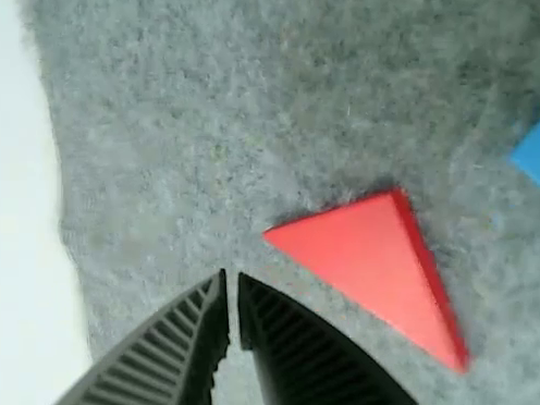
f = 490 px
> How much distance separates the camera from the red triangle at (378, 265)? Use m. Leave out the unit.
0.169
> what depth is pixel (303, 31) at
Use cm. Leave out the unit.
16.1
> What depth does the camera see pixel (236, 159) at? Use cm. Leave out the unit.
19.6
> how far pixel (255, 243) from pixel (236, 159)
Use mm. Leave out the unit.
35
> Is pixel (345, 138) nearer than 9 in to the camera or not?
Yep
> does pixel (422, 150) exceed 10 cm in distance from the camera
Yep
